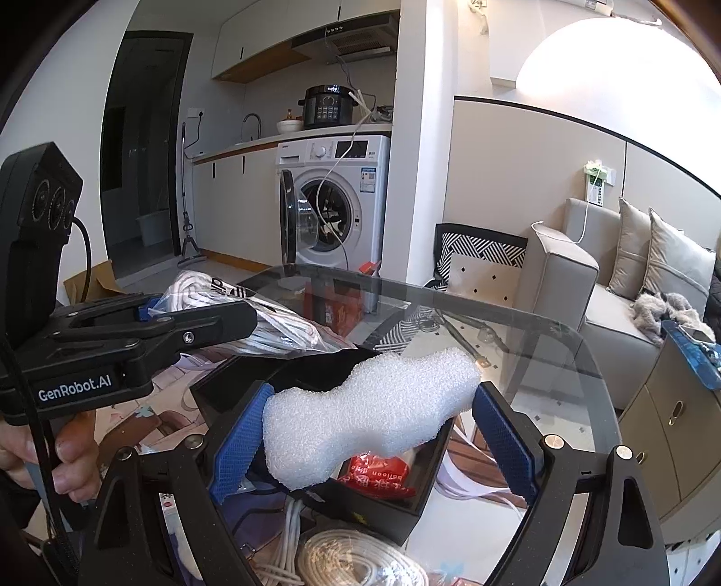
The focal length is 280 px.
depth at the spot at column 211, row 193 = 5.6 ft
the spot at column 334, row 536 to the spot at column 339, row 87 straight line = 5.1 ft
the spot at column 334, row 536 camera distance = 0.4 ft
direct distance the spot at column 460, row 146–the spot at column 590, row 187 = 2.5 ft
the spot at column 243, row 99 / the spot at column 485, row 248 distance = 8.2 ft
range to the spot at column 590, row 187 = 3.3 ft
